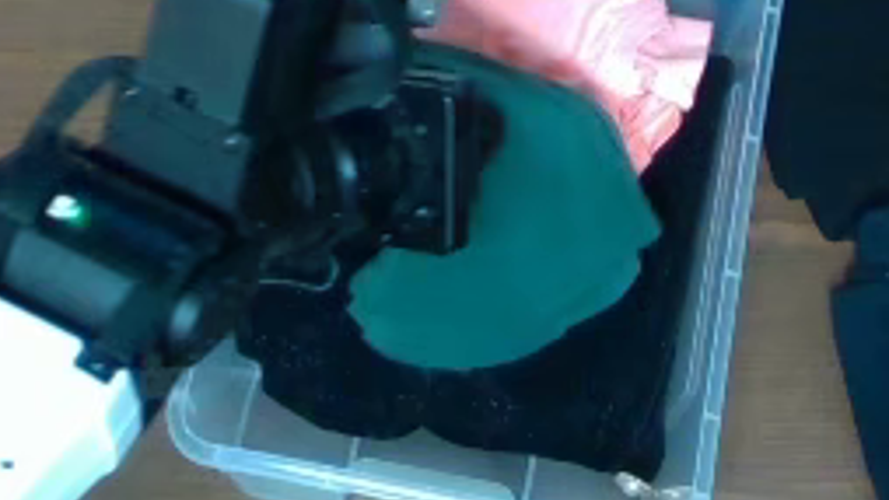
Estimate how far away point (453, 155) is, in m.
0.598
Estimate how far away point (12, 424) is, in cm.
45.4
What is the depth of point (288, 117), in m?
0.530
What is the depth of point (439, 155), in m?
0.603
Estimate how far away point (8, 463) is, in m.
0.451
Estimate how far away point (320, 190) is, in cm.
57.4
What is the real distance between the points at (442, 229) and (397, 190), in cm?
2.3
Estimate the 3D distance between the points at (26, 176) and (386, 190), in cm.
16.2
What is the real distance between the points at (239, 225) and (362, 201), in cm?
8.8
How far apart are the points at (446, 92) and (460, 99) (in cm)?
0.7
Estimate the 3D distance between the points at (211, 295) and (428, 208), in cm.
14.5
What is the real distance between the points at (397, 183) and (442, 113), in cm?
3.3
